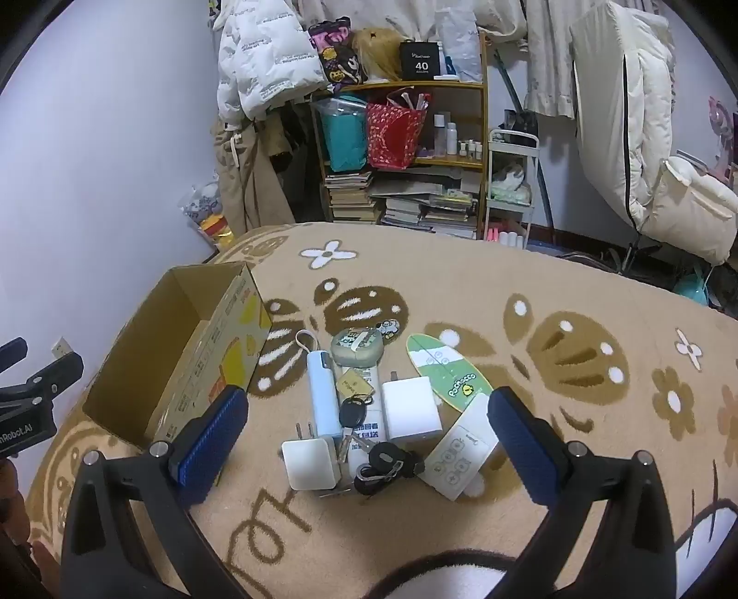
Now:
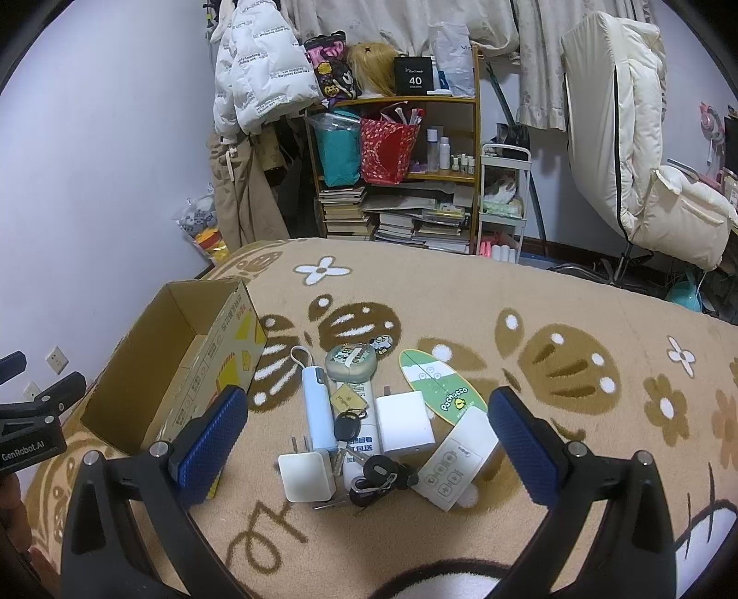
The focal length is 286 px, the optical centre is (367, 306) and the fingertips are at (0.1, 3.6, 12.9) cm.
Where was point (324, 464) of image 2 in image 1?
[329, 451]
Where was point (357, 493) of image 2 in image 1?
[362, 481]
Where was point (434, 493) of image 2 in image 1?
[441, 482]
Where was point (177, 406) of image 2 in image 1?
[180, 392]
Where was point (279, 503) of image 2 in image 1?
[283, 491]
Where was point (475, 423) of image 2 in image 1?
[483, 410]
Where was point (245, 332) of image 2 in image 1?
[249, 316]
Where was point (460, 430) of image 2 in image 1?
[467, 417]
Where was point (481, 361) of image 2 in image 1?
[490, 346]
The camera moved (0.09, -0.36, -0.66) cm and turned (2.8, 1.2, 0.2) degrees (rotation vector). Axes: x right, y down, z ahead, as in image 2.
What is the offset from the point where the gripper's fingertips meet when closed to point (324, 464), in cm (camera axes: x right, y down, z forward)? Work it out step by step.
In image 1: (329, 451)
Lens distortion: too large to triangulate
Depth by eye ~ 22.5 cm
Right of the camera ~ -3.9 cm
Down from the camera ~ 14.2 cm
Offset = (right, down, depth) - fingertips = (-3.9, 14.2, 22.5) - (0.1, 3.6, 12.9) = (-4.0, 10.6, 9.6) cm
Would the fingertips close on that exact spot? no
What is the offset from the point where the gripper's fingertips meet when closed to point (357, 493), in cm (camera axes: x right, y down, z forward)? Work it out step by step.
In image 1: (362, 481)
Lens distortion: too large to triangulate
Depth by eye ~ 22.0 cm
Right of the camera ~ -0.9 cm
Down from the camera ~ 17.2 cm
Offset = (right, down, depth) - fingertips = (-0.9, 17.2, 22.0) - (0.1, 3.6, 12.9) = (-1.0, 13.6, 9.1) cm
Would the fingertips close on that exact spot? no
